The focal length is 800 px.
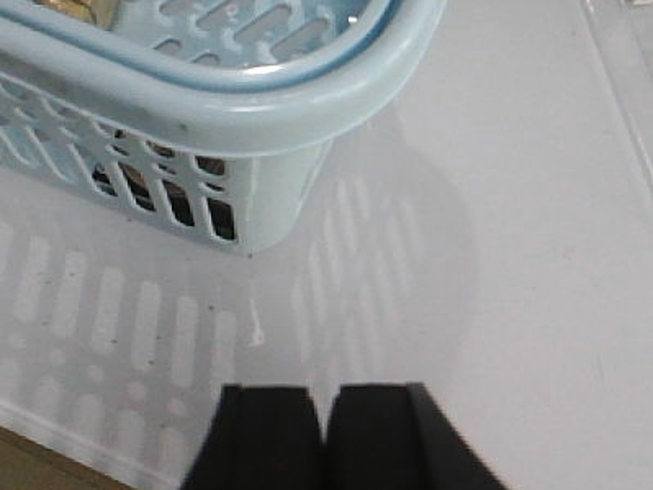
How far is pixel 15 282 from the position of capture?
37.4cm

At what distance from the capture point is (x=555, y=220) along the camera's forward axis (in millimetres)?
412

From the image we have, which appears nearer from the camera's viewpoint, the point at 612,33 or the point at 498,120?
the point at 498,120

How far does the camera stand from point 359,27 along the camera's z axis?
8.52 inches

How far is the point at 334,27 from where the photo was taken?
0.439m

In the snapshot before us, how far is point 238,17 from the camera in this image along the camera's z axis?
435 millimetres

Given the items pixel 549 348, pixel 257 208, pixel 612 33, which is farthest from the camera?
pixel 612 33

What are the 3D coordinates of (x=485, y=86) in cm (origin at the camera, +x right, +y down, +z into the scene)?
(8.6, -8.6, 43.9)

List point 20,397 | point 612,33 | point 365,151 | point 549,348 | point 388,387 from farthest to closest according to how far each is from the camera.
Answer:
point 612,33 → point 365,151 → point 549,348 → point 20,397 → point 388,387

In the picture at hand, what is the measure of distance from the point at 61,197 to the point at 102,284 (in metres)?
0.050

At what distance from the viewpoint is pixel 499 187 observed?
41.6 centimetres

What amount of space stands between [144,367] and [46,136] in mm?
111

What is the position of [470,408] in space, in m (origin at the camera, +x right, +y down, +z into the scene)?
(0.066, 0.074, 0.371)

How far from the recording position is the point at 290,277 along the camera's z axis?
0.387 meters

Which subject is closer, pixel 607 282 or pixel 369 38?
pixel 369 38

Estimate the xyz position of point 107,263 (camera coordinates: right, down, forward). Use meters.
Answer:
(-0.104, 0.009, 0.382)

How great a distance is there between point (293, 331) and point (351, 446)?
279mm

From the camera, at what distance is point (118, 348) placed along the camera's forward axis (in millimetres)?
367

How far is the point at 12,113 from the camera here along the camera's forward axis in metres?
0.311

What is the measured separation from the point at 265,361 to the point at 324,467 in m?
0.275

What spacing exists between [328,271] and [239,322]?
5.0 cm

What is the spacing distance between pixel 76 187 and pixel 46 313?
0.060 m
